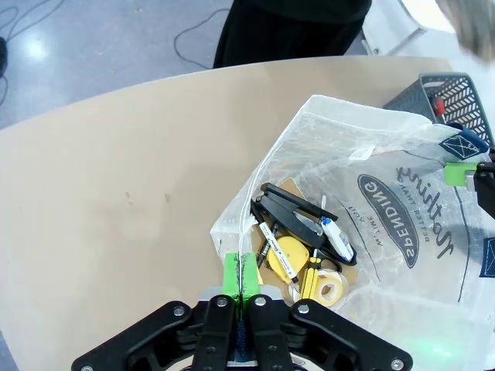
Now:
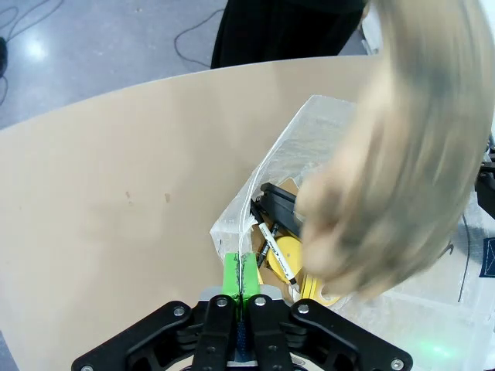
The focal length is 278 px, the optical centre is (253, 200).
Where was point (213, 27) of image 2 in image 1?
[213, 27]
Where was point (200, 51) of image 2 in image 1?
[199, 51]
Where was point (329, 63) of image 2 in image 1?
[330, 64]
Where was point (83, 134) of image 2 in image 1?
[83, 134]
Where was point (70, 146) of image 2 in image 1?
[70, 146]
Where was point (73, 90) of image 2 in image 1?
[73, 89]
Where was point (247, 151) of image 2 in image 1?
[248, 151]
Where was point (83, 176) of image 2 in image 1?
[83, 176]
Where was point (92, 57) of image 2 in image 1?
[92, 57]
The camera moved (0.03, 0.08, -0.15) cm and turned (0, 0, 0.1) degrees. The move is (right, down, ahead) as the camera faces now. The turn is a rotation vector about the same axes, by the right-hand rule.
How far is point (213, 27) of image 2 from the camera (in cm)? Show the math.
Same point in image 1: (213, 27)
Lens distortion: too large to triangulate
Depth by eye ≈ 150.6 cm
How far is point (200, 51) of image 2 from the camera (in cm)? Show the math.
Same point in image 1: (199, 51)
Lens distortion: too large to triangulate
Depth by eye ≈ 146.0 cm
